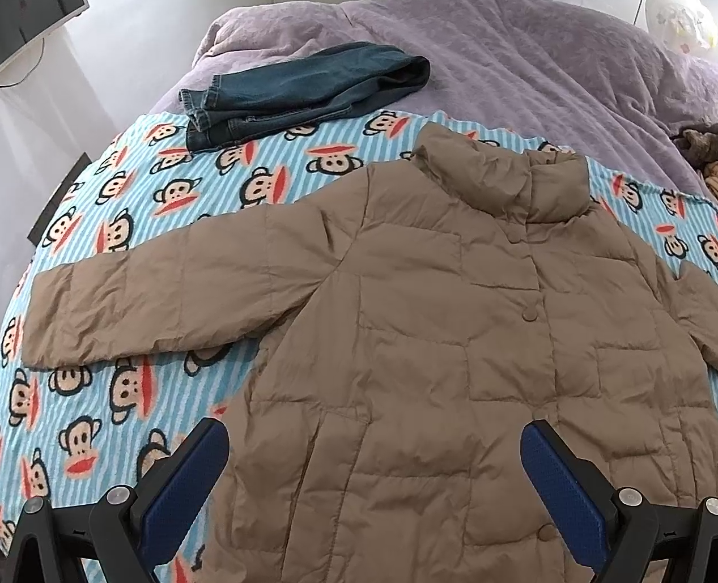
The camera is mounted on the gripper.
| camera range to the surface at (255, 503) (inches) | 9.2 |
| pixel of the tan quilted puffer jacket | (425, 342) |
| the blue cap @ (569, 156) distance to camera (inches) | not found |
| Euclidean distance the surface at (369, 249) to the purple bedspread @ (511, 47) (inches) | 32.7 |
